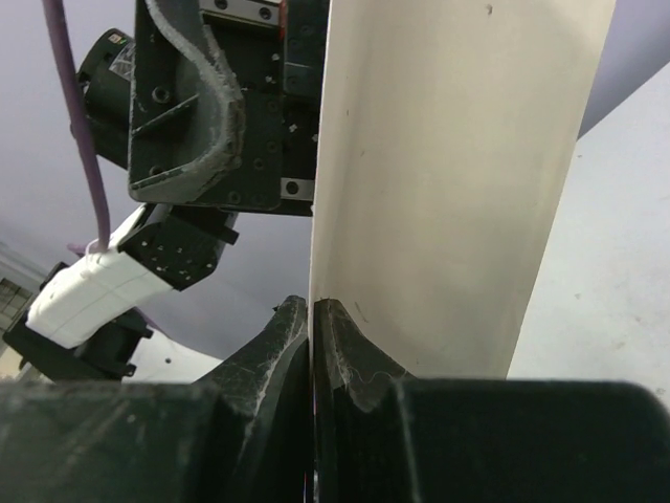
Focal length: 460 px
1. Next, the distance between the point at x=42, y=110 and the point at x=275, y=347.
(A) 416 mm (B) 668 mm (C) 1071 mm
(B)
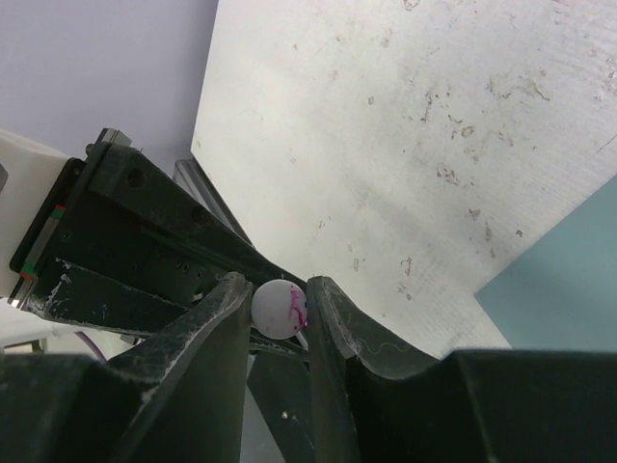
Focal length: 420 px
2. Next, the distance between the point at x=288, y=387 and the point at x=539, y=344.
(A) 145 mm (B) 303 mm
(B)
